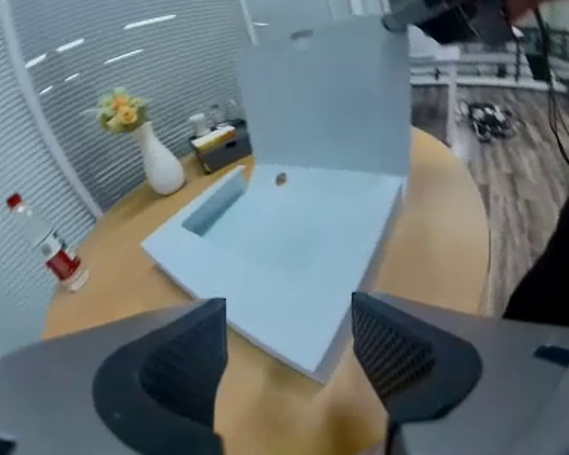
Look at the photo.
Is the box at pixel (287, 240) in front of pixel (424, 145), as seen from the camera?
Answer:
yes
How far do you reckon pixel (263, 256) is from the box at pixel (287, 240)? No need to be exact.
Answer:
4cm
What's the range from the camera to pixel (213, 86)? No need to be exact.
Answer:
92cm
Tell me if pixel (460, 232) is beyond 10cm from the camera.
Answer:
yes
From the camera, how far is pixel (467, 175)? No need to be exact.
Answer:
30cm
